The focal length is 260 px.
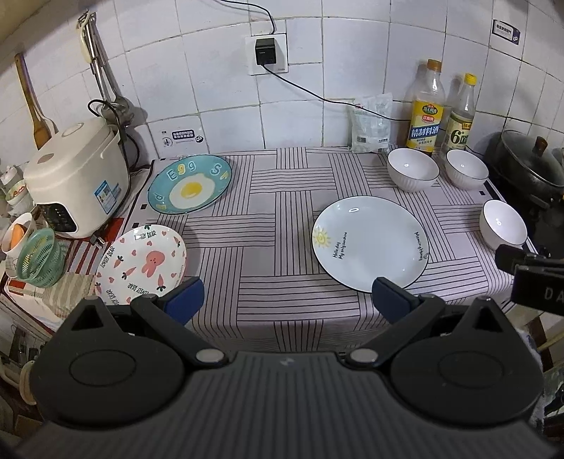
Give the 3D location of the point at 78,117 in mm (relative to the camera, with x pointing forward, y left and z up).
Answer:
(532, 570, 283)

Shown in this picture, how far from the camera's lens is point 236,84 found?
0.543 metres

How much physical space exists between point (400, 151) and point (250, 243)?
386 millimetres

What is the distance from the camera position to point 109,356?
0.170 feet

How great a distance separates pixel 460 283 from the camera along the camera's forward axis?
0.377m

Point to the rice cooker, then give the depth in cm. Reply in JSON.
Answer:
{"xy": [76, 177], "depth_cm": 40.3}

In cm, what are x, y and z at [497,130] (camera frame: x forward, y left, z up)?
(60.7, -67.7, 28.2)

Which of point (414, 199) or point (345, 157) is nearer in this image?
point (414, 199)

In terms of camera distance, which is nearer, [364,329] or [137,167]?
[364,329]

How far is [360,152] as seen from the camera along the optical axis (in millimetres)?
635

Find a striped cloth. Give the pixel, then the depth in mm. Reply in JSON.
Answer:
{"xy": [282, 219], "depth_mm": 506}

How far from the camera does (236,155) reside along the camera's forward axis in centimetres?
66.0

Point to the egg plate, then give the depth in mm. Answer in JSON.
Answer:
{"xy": [190, 184], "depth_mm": 590}

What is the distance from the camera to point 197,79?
0.527 meters

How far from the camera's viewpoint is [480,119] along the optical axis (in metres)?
0.587

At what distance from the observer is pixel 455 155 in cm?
54.9

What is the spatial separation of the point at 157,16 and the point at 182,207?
0.435m

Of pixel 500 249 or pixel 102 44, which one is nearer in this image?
pixel 500 249

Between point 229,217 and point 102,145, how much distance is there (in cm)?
33.1

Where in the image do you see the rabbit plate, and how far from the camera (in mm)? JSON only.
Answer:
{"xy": [143, 265], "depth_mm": 444}

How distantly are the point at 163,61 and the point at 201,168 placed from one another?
28.1 centimetres
